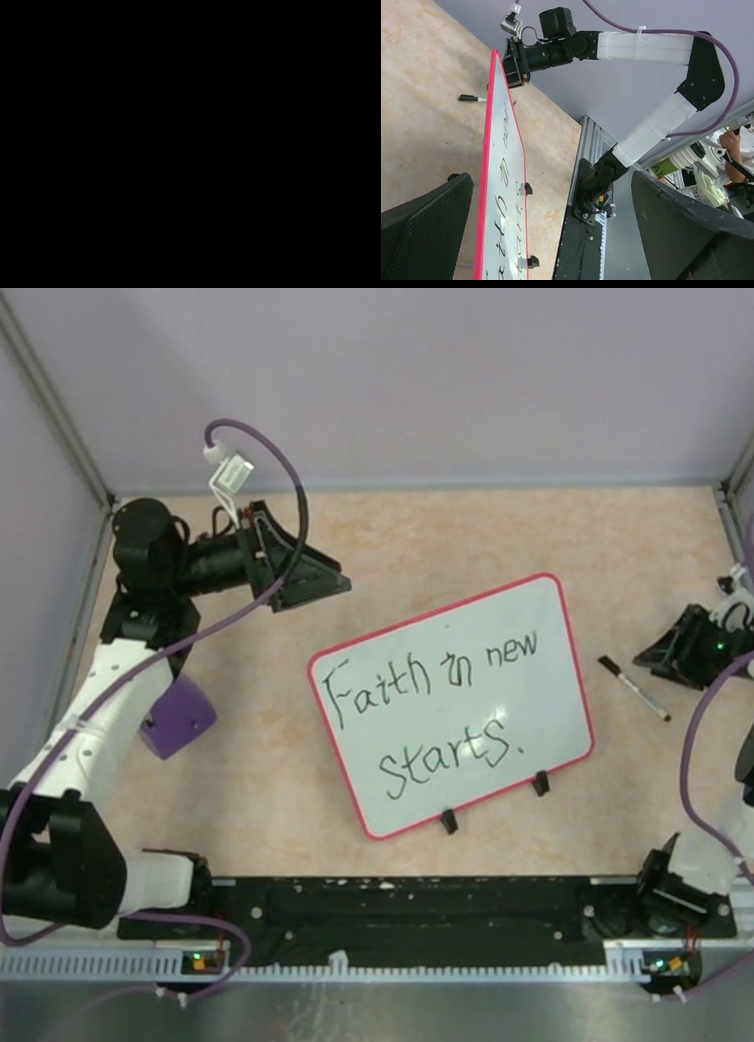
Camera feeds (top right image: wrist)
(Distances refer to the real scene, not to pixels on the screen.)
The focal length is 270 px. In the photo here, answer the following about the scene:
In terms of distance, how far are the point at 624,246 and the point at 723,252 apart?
699 mm

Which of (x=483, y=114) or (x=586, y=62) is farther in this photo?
(x=586, y=62)

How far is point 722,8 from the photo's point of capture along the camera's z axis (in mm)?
696

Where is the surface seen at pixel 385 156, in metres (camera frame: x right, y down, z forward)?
(-0.294, 0.026, 0.419)

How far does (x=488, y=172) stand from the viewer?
264 mm

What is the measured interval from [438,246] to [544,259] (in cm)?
46.1

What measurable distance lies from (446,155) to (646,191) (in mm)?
457

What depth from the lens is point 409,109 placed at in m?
0.493

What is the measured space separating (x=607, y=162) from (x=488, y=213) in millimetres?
422

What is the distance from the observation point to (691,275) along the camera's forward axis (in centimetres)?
8.5

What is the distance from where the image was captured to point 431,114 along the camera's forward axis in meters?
0.521

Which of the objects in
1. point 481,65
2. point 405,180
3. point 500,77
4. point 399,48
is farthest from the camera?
point 481,65

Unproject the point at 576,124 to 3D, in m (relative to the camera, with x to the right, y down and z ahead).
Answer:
(0.026, -0.051, 0.884)

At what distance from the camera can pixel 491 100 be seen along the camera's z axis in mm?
311

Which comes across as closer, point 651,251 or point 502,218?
point 651,251

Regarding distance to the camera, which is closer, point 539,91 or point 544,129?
point 544,129

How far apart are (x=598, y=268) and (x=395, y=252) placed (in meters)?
0.599

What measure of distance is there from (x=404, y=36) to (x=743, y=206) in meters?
4.645

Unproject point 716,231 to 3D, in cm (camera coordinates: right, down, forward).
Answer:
(3.9, 2.4, 7.2)

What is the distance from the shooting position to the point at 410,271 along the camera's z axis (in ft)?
0.285

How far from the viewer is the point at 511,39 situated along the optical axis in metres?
0.589

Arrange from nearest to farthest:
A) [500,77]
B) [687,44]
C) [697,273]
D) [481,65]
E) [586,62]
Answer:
[697,273]
[500,77]
[687,44]
[481,65]
[586,62]

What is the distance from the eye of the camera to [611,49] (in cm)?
55.9
